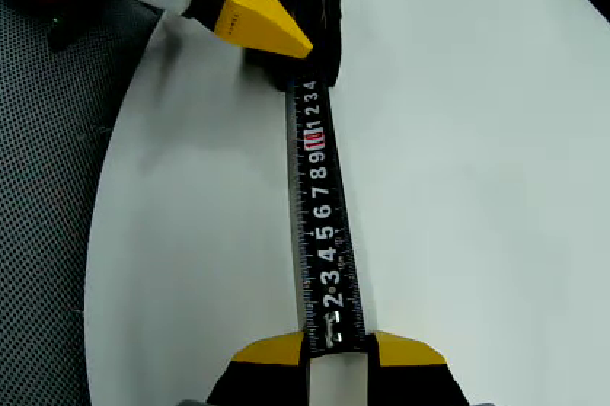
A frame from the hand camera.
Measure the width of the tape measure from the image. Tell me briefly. Around 24 mm across.
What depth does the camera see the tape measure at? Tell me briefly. Close to 119 mm.
